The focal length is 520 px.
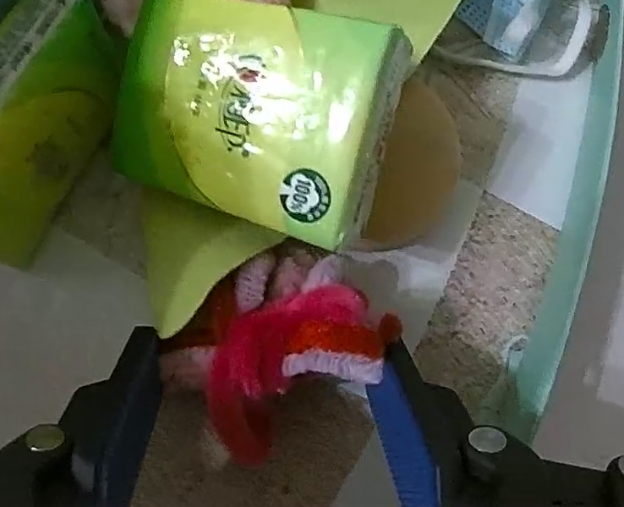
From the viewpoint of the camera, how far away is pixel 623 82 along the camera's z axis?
0.15 metres

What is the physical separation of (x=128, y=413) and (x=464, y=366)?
0.282 ft

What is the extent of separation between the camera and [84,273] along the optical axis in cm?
13.2

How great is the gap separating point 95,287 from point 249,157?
0.199 feet

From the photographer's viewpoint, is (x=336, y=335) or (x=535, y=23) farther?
(x=535, y=23)

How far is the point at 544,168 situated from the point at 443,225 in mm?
39

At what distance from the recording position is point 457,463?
0.253 ft

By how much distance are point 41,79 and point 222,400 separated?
81mm

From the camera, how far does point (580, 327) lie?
13.2 cm

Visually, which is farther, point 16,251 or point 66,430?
point 16,251

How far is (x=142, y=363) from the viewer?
9.9 centimetres

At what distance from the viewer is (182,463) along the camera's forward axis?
12.3 cm

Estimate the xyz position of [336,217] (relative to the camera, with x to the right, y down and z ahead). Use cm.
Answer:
(0.5, -0.7, 10.0)

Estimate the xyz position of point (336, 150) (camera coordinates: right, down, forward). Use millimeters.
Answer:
(5, -19, 97)

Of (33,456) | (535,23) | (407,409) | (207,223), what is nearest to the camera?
(33,456)

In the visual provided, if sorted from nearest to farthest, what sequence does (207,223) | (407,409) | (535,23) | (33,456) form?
(33,456) → (407,409) → (207,223) → (535,23)

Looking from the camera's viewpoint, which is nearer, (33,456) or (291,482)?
(33,456)

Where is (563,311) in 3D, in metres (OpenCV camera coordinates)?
(0.058, 0.014, 0.109)

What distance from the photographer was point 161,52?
10.8cm

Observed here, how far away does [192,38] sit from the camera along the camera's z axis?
0.10 metres

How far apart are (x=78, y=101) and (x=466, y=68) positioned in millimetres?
115

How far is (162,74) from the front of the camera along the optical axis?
0.11m

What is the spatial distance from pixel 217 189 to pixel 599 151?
9.8cm
